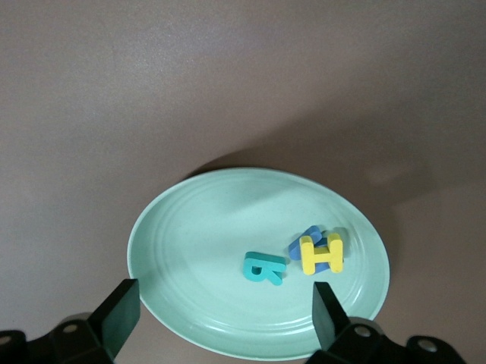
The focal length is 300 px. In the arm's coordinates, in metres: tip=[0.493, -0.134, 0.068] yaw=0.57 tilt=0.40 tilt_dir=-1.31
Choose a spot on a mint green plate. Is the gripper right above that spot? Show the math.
Mint green plate: at (191, 238)
Going straight down, the gripper lands at: (243, 223)
Offset right in the image ~ -0.043 m
Offset up in the image ~ -0.017 m
Image right, in the arm's axes = (cos(yaw), sin(yaw)) = (cos(0.57), sin(0.57)) = (0.842, 0.540)
Image up, in the arm's axes = (-sin(yaw), cos(yaw)) = (-0.540, 0.842)
Move = offset right * image right + offset up * image up = -0.043 * (0.842, 0.540) + (-0.017) * (-0.540, 0.842) = (-0.027, -0.038) m
New position = tip + move = (0.493, -0.134) + (-0.027, -0.038) = (0.466, -0.172) m
Distance to move = sqrt((-0.027)**2 + (-0.038)**2) = 0.047 m
Lined up (within 0.02 m)? 0.047 >= 0.02, so no
